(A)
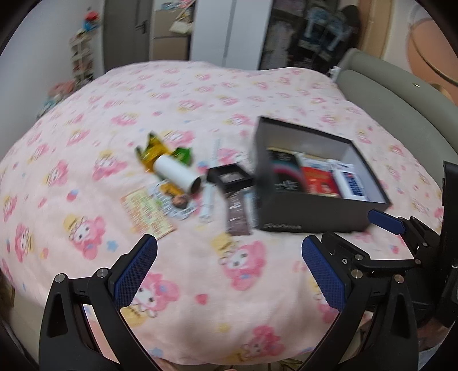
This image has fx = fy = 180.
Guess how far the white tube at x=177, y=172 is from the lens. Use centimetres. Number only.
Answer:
32
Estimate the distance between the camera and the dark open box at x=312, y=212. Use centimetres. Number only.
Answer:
27
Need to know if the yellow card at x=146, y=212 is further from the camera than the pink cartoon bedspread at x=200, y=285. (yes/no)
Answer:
yes
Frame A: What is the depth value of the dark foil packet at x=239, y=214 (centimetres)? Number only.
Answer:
31
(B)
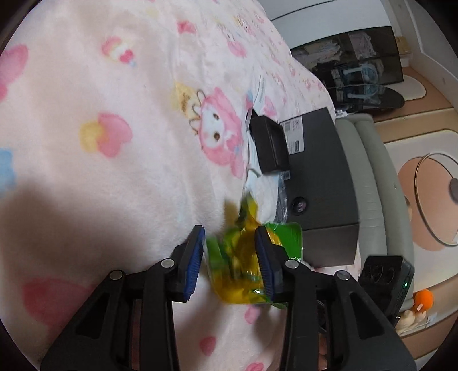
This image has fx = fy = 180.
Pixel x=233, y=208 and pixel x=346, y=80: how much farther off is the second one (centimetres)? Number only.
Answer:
131
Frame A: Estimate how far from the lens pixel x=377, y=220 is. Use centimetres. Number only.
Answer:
16
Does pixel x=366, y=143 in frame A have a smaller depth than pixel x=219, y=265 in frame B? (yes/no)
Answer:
no
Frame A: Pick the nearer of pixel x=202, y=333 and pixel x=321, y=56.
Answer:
pixel x=202, y=333
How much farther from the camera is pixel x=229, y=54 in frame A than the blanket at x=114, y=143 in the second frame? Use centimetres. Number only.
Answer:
147
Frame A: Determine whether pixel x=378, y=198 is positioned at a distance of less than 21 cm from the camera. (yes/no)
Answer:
no
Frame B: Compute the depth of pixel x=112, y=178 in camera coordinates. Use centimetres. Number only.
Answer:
7
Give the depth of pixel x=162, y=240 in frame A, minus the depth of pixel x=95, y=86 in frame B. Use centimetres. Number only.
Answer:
20
